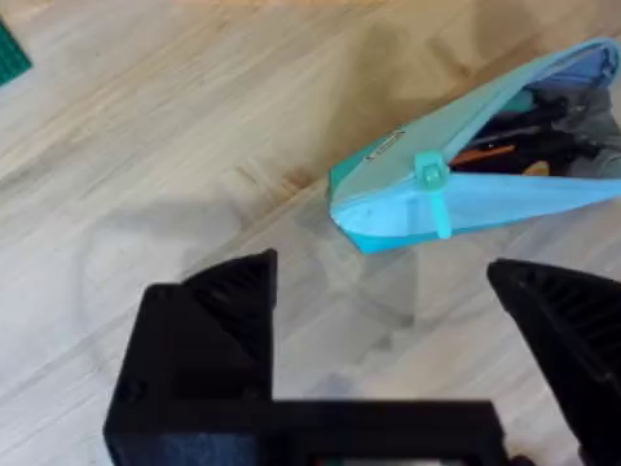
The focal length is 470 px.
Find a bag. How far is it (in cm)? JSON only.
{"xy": [404, 202], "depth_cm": 31.8}
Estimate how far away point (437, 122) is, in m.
0.330
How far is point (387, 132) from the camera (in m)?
0.396
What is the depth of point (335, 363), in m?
0.384
